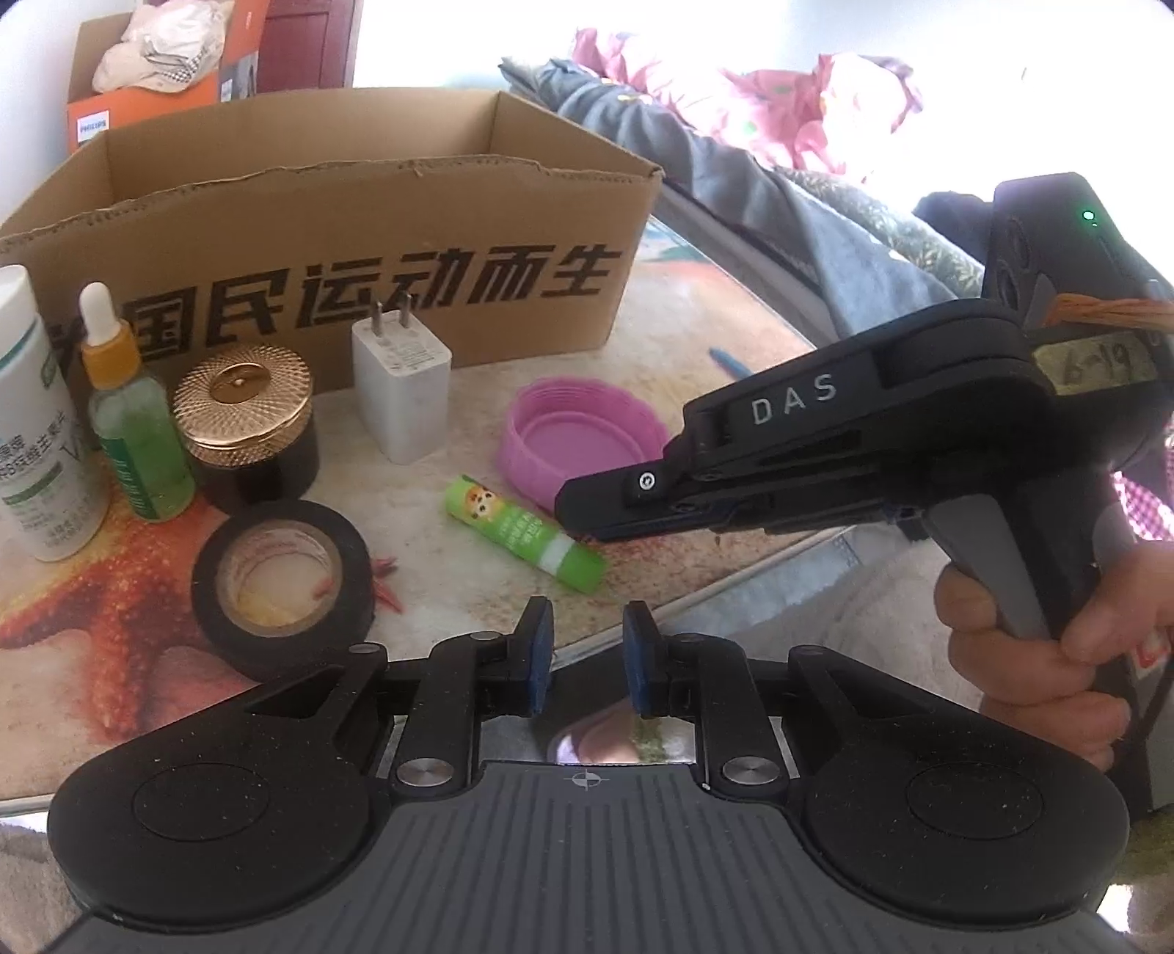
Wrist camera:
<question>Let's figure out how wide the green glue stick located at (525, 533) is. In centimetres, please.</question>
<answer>1.7 cm</answer>
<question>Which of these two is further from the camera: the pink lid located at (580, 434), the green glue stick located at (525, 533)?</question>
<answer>the pink lid</answer>
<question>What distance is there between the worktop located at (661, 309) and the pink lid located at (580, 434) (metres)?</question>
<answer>0.168 m</answer>
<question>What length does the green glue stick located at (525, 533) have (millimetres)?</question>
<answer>66 mm</answer>
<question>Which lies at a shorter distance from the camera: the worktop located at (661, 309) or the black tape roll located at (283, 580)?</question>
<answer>the black tape roll</answer>
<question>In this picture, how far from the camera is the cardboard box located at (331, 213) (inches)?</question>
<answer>6.7 in</answer>
